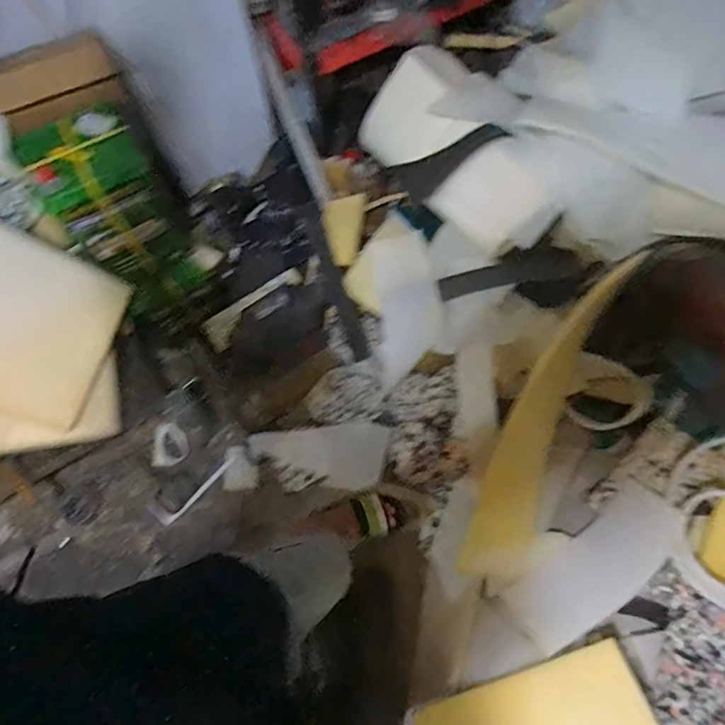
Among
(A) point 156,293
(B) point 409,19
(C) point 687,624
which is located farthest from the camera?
(A) point 156,293

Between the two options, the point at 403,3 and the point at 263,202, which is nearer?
the point at 403,3

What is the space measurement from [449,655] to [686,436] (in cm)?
79.4

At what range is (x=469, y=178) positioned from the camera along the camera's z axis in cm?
130.4

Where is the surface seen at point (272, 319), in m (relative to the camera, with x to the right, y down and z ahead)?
(-0.248, -0.118, 1.408)

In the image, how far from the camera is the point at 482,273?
4.511 feet

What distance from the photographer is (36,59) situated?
1208 millimetres

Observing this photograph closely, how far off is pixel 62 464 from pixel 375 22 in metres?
1.427

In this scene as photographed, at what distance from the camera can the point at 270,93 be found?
1501mm

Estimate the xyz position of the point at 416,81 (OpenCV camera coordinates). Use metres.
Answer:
(0.140, -0.724, 1.320)

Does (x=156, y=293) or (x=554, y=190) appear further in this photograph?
(x=156, y=293)

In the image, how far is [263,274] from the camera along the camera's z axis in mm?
1565

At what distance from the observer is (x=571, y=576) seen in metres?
1.168

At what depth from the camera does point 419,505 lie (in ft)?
4.349

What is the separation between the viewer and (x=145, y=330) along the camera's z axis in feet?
4.929

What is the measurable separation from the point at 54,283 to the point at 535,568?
4.290 ft

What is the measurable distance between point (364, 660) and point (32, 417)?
97.8 cm

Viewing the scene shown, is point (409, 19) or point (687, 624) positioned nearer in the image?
point (687, 624)

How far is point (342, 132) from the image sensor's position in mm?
1523

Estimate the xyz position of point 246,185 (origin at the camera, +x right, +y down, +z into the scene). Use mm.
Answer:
(-345, -524, 1519)

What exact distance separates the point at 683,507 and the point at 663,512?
41 mm

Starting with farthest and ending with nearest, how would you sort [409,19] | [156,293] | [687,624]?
[156,293] → [409,19] → [687,624]

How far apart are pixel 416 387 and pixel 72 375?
0.858 meters
